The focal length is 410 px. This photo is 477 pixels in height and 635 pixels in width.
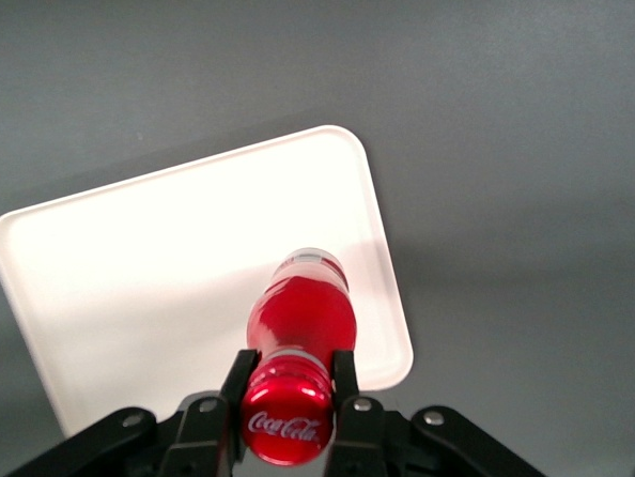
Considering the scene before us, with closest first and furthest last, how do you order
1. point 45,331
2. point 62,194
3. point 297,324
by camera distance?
point 297,324, point 62,194, point 45,331

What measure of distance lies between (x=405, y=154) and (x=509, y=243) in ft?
0.442

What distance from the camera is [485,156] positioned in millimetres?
386

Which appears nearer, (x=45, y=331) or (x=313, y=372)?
(x=313, y=372)

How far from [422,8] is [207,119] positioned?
22.0cm

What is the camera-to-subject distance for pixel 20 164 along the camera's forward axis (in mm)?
399

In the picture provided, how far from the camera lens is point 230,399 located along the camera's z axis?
12.1 cm

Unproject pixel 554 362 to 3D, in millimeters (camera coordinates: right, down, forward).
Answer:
(245, 128, 426)

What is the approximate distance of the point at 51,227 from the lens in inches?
16.17

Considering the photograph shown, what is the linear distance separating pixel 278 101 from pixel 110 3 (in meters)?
0.176

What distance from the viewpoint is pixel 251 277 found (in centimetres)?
41.5

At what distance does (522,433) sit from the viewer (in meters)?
0.443

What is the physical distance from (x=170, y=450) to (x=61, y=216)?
1.298 ft

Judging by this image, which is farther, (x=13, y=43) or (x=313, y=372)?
(x=13, y=43)

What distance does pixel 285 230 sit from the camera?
0.405 metres

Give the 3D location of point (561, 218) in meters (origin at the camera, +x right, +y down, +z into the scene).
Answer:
(0.236, -0.019, 0.396)

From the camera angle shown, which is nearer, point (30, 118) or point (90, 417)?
point (30, 118)

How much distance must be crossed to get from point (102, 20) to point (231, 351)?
1.121 feet

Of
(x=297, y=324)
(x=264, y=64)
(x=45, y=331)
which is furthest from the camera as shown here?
(x=45, y=331)

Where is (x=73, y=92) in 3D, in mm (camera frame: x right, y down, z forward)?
(-232, -139, 385)

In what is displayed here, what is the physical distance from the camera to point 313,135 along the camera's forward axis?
0.386 m

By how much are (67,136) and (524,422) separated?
0.551m

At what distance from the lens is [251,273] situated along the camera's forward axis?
41.5 centimetres
